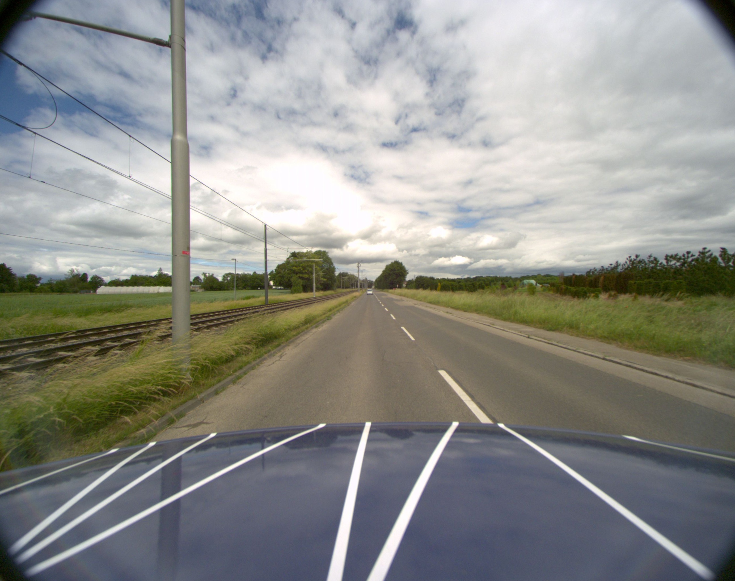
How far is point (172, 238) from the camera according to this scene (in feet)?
12.4

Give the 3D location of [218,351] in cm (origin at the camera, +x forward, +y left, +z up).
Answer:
(470, 274, -107)

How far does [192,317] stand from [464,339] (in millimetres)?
17647

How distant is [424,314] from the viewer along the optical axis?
57.1 feet

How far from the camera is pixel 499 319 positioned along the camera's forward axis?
12.9m

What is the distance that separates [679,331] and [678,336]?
198 cm

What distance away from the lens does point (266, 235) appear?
35905 millimetres

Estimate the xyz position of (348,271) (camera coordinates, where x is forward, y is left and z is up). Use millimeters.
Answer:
(66747, 5249, 5638)

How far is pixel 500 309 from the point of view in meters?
15.1

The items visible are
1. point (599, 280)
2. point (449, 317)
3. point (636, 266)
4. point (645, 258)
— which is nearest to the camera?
point (449, 317)

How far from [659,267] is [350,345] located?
130 feet

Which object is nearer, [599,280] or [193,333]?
[193,333]

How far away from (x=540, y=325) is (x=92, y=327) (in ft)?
70.3

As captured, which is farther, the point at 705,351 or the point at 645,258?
the point at 645,258

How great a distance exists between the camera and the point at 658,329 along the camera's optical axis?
22.2 feet

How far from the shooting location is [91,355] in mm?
7785

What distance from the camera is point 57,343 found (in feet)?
29.0

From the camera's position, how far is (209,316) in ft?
62.0

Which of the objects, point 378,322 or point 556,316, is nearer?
point 556,316

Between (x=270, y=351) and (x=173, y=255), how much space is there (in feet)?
12.7

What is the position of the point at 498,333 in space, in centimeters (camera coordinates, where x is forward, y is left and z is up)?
(981, -493, -151)

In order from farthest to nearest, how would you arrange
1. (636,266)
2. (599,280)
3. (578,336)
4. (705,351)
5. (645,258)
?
(599,280) → (636,266) → (645,258) → (578,336) → (705,351)

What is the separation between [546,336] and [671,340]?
2745 mm
